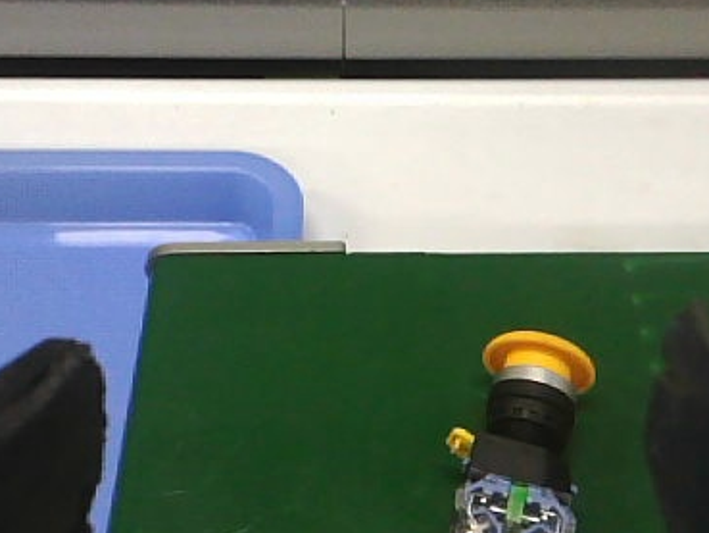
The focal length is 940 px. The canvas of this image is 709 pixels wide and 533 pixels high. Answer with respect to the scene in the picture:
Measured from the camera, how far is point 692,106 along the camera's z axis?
53.3cm

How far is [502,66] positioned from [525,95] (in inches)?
0.88

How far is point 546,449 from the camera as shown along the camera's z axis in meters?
0.31

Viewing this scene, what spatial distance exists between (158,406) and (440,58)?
11.25 inches

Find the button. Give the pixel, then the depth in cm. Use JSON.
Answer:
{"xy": [523, 462], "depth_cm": 30.4}

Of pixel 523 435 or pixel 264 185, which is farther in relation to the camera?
pixel 264 185

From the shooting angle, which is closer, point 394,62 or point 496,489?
point 496,489

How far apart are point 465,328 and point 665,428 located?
0.25m

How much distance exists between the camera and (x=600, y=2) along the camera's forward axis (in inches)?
19.74

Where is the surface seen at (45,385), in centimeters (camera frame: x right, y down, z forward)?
(-3.2, 1.2, 10.0)

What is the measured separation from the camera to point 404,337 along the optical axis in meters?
0.36

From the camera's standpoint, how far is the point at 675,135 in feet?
1.70

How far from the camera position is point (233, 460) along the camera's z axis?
1.079 feet

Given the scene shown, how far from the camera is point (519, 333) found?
0.33m

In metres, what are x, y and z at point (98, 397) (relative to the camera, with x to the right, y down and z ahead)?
(-0.029, 0.015, 0.111)

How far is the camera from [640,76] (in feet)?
1.79

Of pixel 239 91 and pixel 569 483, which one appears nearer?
pixel 569 483

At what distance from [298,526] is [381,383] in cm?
5.9
